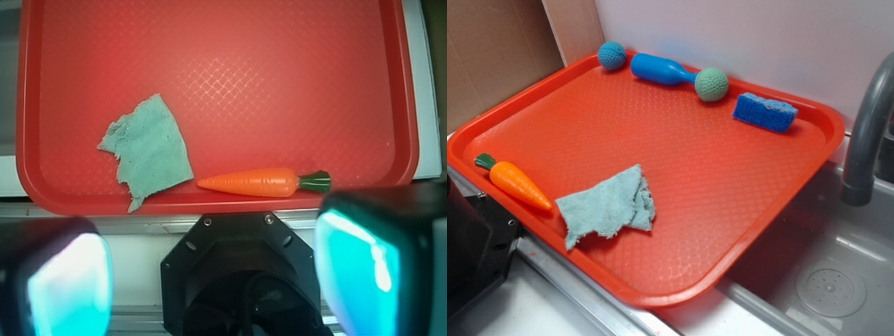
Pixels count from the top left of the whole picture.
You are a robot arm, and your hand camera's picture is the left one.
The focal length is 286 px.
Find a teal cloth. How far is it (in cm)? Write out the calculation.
Pixel: (146, 148)
Endpoints: (127, 114), (163, 190)
Size in the image = √((163 - 127)² + (190 - 114)²) = 84 px
True size ≈ 8.5 cm
Depth = focal length × true size / size in the image = 286 × 8.5 / 84 = 28.9 cm
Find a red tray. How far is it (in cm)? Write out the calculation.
Pixel: (299, 86)
Endpoints: (18, 77), (409, 64)
Size in the image = √((409 - 18)² + (77 - 64)²) = 391 px
True size ≈ 41.2 cm
Depth = focal length × true size / size in the image = 286 × 41.2 / 391 = 30.1 cm
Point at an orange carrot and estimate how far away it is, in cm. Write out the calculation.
Pixel: (260, 180)
Endpoints: (197, 182), (331, 182)
Size in the image = 331 - 197 = 134 px
True size ≈ 13.4 cm
Depth = focal length × true size / size in the image = 286 × 13.4 / 134 = 28.6 cm
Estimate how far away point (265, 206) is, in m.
0.283
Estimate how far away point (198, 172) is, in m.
0.292
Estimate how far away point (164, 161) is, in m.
0.284
